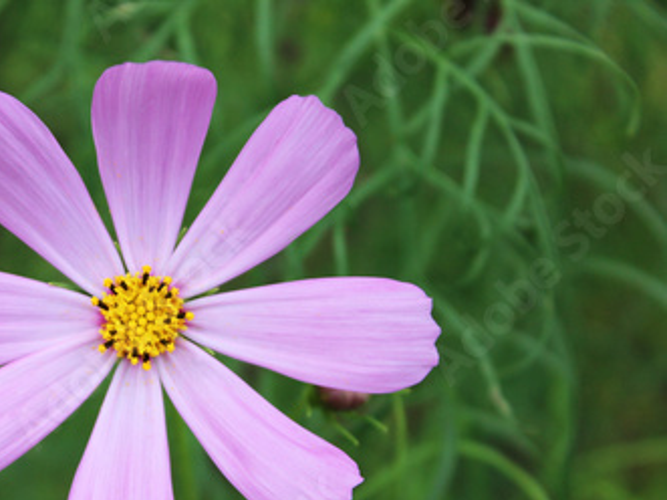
Quick check: how far is the pale pink petal at pixel x=325, y=331 from the pink cosmos flower at pixel x=140, y=313, in inches?
Roughly 1.0 inches.
Quick check: how far is point x=21, y=216 from the flower disc florets at pixel x=140, y=315, in inches?
Roughly 0.8 inches.
Quick check: how far is point x=236, y=311 from point x=21, y=307, in inches?
Roughly 1.1 inches.
The pale pink petal at pixel x=325, y=331 is how far from the camera, in inches?
7.7 inches or so.
What's the distance from my viewpoint to the pink cosmos flower at pixel x=140, y=313, in inches?
8.0 inches from the camera.
distance from camera to the flower disc florets at pixel x=140, y=315, in inches?
About 8.0 inches from the camera.
How far is point x=21, y=216 from where the picture was taken, in inches?
7.8 inches.
What's the camera's distance to point x=87, y=285, in inches?
Depth: 8.1 inches.
